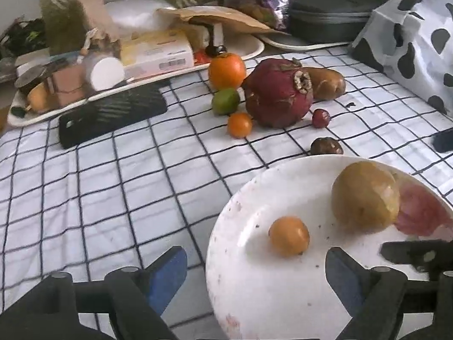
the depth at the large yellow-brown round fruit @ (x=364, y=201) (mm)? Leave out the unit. 215
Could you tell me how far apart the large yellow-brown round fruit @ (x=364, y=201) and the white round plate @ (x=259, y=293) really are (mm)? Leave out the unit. 98
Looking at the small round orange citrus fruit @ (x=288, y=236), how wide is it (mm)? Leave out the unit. 29
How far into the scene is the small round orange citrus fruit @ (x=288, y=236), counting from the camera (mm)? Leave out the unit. 224
